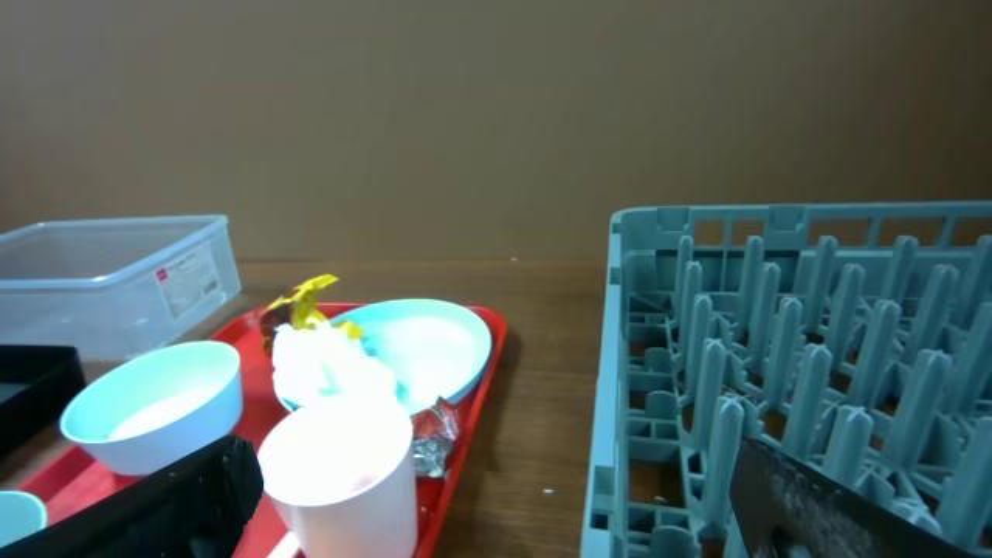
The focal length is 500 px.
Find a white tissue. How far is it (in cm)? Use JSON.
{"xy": [326, 366], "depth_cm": 39.3}
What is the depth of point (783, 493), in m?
0.078
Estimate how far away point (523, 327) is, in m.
0.492
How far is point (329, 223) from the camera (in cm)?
67.4
